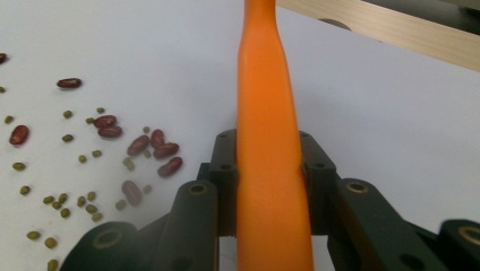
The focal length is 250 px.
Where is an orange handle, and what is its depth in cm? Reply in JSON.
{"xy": [274, 241], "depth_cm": 6.6}
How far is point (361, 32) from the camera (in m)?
0.266
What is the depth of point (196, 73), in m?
0.196
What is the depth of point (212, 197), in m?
0.067
